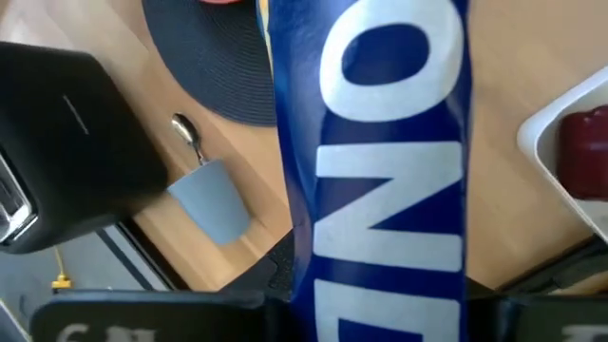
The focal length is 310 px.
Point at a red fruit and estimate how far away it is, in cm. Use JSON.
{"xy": [583, 126], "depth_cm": 24.9}
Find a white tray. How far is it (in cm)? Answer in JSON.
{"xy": [585, 96], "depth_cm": 25.1}
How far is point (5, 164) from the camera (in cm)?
31.3
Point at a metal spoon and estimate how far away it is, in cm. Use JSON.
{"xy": [182, 124], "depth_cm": 42.8}
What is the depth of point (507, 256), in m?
0.340
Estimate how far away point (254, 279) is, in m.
0.063
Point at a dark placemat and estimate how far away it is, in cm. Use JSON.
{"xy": [207, 38], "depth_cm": 40.3}
